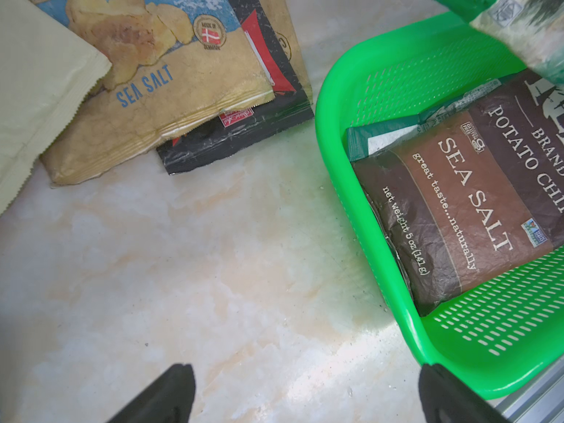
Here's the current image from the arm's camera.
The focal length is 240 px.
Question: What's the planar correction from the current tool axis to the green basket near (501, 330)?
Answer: To line the gripper up with the green basket near (501, 330) in its own frame, it should move 17.5 centimeters to the right and 7.9 centimeters down.

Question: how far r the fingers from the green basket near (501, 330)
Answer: The fingertips are 21.3 centimeters from the green basket near (501, 330).

